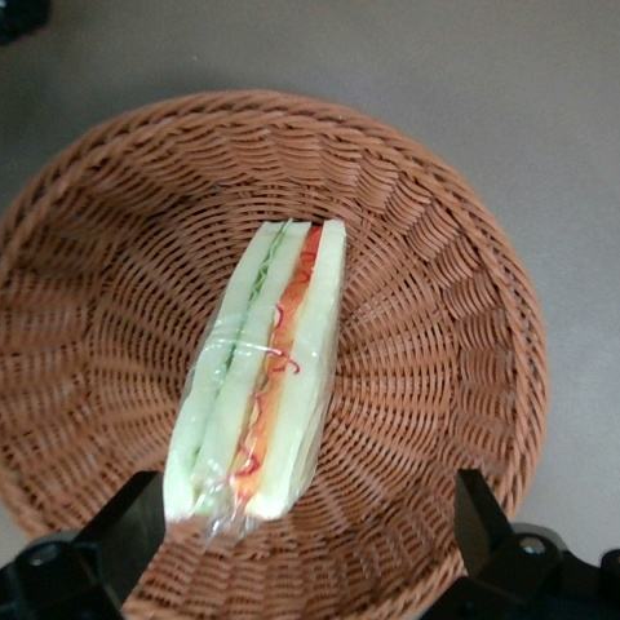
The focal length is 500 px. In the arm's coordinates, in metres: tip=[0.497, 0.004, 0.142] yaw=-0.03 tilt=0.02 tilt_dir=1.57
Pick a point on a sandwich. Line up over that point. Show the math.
Sandwich: pixel (268, 375)
Going straight down, the gripper lands at: (352, 376)
Offset right in the picture: about -0.032 m
Offset up in the picture: about 0.023 m
Picture right, in the arm's axes = (cos(yaw), sin(yaw)) = (cos(-0.03), sin(-0.03)) = (1.000, -0.030)
Picture up, in the arm's axes = (-sin(yaw), cos(yaw)) = (0.030, 1.000)
Move = offset right * picture right + offset up * picture up = -0.032 * (1.000, -0.030) + 0.023 * (0.030, 1.000) = (-0.031, 0.024) m
Goal = tip + move = (0.497, 0.004) + (-0.031, 0.024) = (0.466, 0.028) m
Distance to move = sqrt((-0.031)^2 + 0.024^2) = 0.039 m
Lined up to begin with (within 0.02 m)? 0.039 >= 0.02, so no
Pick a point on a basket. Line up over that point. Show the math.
Basket: pixel (74, 258)
Going straight down, the gripper lands at: (352, 376)
Offset right in the picture: about -0.145 m
Offset up in the picture: about 0.070 m
Picture right, in the arm's axes = (cos(yaw), sin(yaw)) = (cos(-0.03), sin(-0.03)) = (1.000, -0.030)
Picture up, in the arm's axes = (-sin(yaw), cos(yaw)) = (0.030, 1.000)
Move = offset right * picture right + offset up * picture up = -0.145 * (1.000, -0.030) + 0.070 * (0.030, 1.000) = (-0.143, 0.074) m
Goal = tip + move = (0.497, 0.004) + (-0.143, 0.074) = (0.354, 0.078) m
Distance to move = sqrt((-0.143)^2 + 0.074^2) = 0.161 m
Lined up to begin with (within 0.02 m)? 0.161 >= 0.02, so no
